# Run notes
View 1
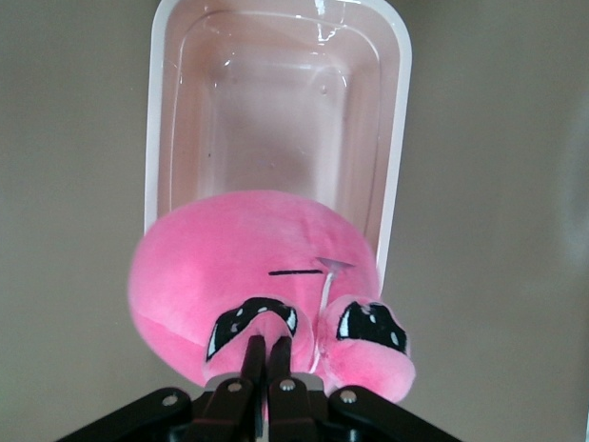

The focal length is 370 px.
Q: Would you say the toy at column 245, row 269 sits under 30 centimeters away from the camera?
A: Yes
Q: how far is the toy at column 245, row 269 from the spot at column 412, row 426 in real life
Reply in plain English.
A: Looks like 12.9 centimeters.
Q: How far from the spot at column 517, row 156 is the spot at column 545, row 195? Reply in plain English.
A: 7.3 centimeters
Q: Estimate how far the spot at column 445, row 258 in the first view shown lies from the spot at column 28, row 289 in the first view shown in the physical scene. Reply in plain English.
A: About 57.2 centimeters, straight-line.
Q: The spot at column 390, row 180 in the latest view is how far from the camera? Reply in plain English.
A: That's 35.6 centimeters.
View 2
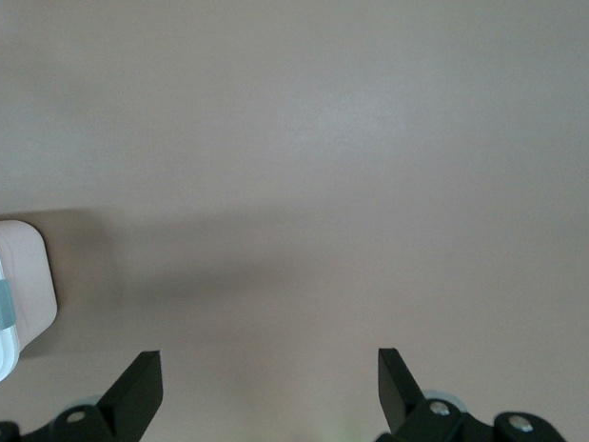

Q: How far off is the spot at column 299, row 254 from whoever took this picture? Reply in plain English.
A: It's roughly 62.2 centimeters from the lens.
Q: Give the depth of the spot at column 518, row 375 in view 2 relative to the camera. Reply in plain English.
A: Roughly 65.8 centimeters from the viewpoint.
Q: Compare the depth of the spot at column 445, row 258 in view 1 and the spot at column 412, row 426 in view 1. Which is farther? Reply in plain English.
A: The spot at column 445, row 258 in view 1 is the farther one.
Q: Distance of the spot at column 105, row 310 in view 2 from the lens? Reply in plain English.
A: The camera is 63.9 centimeters from the spot at column 105, row 310 in view 2.
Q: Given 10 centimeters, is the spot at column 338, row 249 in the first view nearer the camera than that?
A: No
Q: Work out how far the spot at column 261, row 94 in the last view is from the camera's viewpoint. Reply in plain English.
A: The depth is 57.9 centimeters.
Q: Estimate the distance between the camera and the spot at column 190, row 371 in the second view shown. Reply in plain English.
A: Around 65.8 centimeters.
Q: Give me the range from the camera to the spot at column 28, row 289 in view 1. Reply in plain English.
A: I'd say 48.4 centimeters.
